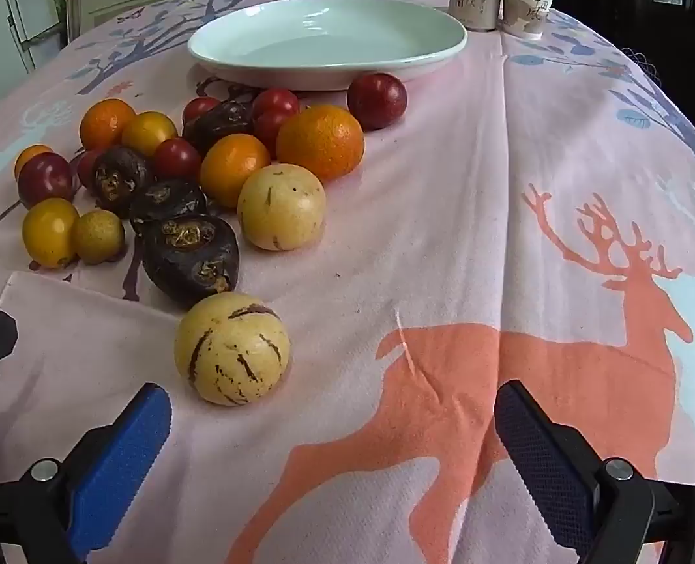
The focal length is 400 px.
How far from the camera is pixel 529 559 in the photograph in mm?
98

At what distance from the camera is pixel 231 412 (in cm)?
13.4

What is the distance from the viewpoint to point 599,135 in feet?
0.806

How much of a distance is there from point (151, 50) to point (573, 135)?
1.524 feet

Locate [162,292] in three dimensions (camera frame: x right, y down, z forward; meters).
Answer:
(-0.085, 0.005, 0.172)

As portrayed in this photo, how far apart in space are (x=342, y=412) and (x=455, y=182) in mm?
142

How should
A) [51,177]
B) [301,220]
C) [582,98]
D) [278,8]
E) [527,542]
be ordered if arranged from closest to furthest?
[527,542] < [301,220] < [51,177] < [582,98] < [278,8]

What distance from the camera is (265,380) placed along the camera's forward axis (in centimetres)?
12.9

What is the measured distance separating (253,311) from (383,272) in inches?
2.59

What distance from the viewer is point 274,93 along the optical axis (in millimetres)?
236

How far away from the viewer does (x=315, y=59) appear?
0.321 metres

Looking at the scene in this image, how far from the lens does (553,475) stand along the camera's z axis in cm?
7.4

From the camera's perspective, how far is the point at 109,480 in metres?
0.069

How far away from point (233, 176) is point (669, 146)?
1.115ft

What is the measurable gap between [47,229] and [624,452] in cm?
28.3

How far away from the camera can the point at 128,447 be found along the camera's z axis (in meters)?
0.080

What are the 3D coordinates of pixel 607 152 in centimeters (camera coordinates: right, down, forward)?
(18.8, -9.2, 23.5)

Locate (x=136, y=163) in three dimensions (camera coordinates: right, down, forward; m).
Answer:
(-0.116, -0.065, 0.192)

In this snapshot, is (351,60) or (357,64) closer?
(357,64)

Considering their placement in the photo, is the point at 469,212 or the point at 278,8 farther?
the point at 278,8

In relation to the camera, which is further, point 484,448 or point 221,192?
point 221,192

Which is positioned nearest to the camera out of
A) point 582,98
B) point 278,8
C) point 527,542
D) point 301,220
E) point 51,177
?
point 527,542

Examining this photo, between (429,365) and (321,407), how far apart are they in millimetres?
43
